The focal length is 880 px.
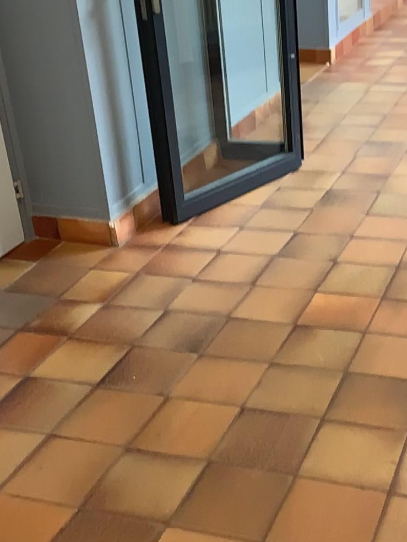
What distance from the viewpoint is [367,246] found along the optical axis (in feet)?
11.7

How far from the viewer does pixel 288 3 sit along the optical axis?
4303mm

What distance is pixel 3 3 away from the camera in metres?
3.45

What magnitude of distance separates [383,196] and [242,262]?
0.90 m

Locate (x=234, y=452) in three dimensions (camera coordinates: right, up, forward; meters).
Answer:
(0.09, -0.50, 2.42)

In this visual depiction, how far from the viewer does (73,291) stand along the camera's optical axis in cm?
343

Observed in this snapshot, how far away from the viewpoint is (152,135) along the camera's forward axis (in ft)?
12.3

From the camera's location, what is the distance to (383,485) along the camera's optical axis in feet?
7.32

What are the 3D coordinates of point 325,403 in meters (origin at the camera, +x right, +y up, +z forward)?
(0.36, -0.39, 2.60)

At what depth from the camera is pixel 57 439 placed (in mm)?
2560

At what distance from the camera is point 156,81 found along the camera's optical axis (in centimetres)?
366

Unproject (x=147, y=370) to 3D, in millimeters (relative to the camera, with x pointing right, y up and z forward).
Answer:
(-178, -320, 2870)

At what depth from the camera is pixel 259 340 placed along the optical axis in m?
2.97
